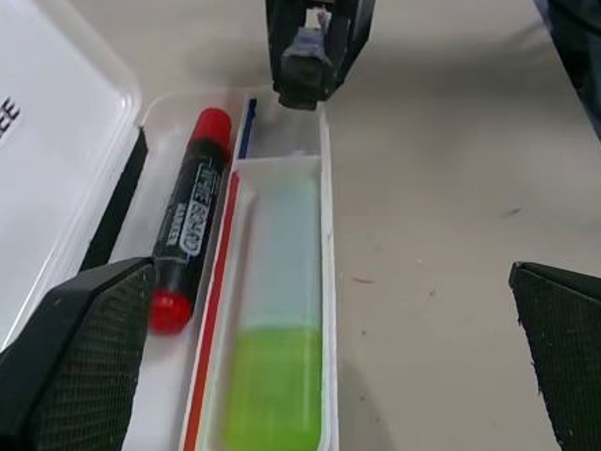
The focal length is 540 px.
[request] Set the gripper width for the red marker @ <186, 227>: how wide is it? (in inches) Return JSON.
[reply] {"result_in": 0.6}
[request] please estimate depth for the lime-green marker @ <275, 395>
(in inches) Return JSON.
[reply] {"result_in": 5.8}
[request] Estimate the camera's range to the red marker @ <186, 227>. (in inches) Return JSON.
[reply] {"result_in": 7.6}
